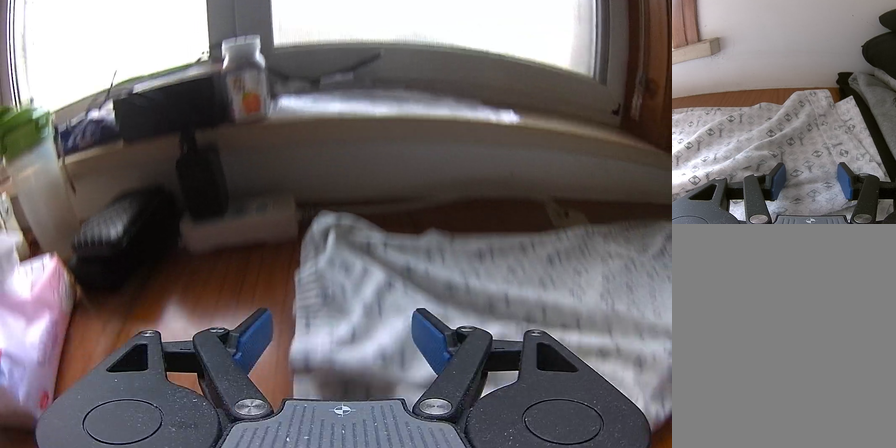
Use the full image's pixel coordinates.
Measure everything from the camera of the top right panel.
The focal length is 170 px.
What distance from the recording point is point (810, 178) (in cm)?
15.5

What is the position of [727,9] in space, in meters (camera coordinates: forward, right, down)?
(0.275, -0.107, -0.185)

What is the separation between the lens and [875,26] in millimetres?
269

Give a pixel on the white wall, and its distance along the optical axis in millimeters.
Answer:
(796, 26), 287 millimeters

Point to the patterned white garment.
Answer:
(724, 137)

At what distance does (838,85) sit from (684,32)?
0.33m

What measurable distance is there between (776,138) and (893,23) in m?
0.25

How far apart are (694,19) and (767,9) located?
0.14 m

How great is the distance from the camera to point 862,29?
0.907 ft

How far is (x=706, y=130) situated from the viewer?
0.21m

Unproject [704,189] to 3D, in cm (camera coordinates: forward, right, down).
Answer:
(7.9, -4.2, 3.8)

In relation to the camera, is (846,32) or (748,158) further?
(846,32)

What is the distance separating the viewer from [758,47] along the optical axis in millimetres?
309

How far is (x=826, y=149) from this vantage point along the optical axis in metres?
0.19

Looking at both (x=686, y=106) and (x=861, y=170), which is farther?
(x=686, y=106)

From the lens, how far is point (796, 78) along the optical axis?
0.34 meters

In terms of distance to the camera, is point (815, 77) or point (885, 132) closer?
point (885, 132)

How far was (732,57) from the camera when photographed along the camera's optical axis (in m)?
0.32

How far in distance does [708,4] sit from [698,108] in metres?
0.19
